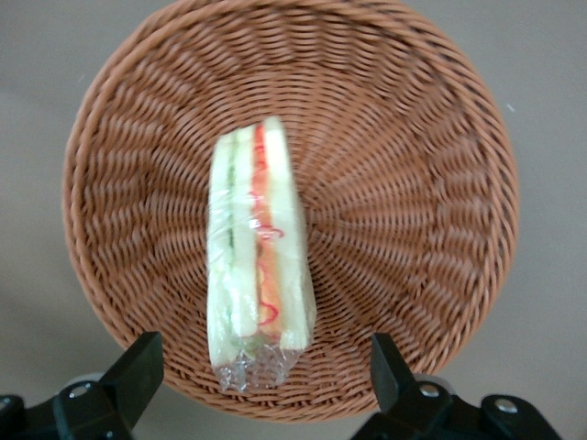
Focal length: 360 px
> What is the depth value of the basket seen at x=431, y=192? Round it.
~26 centimeters.
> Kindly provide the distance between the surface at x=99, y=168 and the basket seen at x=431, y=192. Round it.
~23 centimeters.
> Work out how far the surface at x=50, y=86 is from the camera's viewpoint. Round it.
~27 centimeters.
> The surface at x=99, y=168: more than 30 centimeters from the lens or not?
No.
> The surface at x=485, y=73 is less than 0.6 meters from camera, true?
Yes.
